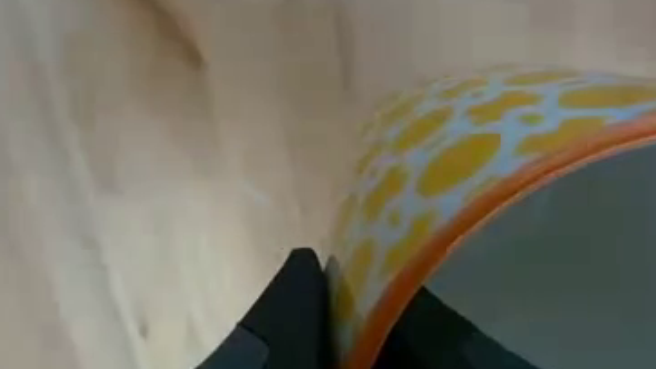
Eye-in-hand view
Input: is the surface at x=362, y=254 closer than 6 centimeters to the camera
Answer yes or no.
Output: no
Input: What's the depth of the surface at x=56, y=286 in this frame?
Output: 19.1 centimeters
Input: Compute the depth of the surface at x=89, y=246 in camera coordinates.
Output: 18.9 centimeters
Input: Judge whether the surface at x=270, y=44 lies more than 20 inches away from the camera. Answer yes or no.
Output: no
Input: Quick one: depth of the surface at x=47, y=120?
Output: 17.4 centimeters
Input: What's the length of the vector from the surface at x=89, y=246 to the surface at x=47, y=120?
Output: 4.4 centimeters
